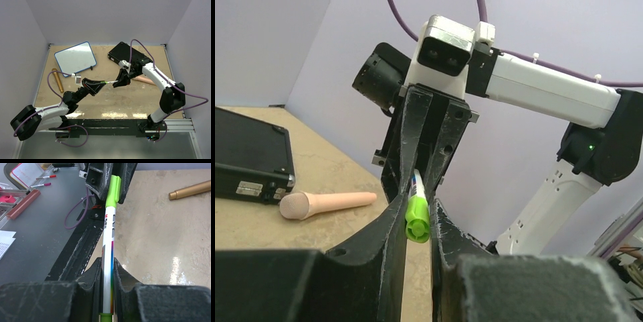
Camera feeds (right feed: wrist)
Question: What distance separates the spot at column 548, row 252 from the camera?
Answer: 72.8 cm

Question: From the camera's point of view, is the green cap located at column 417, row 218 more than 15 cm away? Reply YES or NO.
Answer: NO

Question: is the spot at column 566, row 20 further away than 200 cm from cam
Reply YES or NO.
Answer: NO

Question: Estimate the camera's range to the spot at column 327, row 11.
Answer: 78.1 cm

